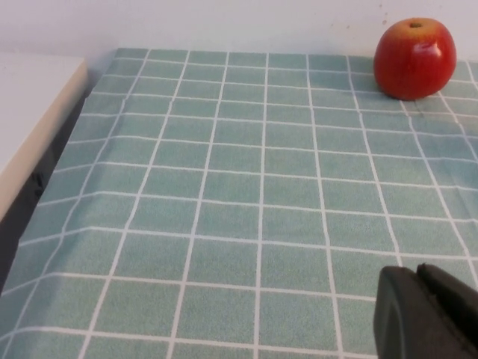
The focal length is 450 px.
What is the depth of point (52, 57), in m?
0.53
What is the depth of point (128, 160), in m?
0.38
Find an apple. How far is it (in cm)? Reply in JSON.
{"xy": [415, 52], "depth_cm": 44.1}
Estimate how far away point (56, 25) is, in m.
0.55
